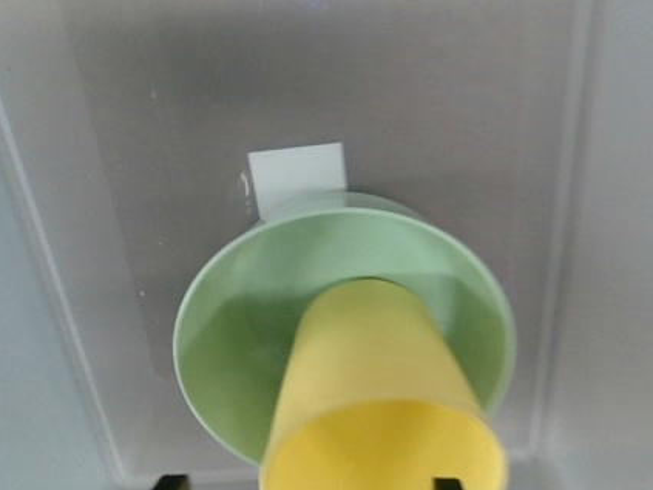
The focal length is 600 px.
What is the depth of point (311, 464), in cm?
21.2
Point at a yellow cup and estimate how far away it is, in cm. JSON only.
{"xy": [380, 416], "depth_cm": 24.0}
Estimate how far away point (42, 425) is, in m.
0.238
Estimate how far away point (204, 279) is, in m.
0.211
